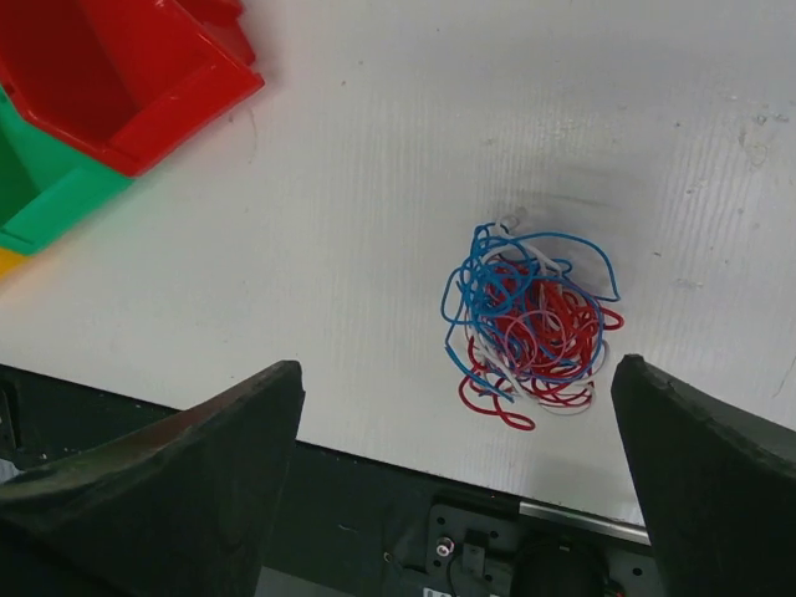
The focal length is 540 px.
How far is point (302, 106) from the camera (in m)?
0.338
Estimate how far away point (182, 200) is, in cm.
38.1
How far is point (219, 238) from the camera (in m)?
0.381
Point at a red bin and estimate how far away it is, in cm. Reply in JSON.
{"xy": [121, 71], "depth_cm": 36.0}
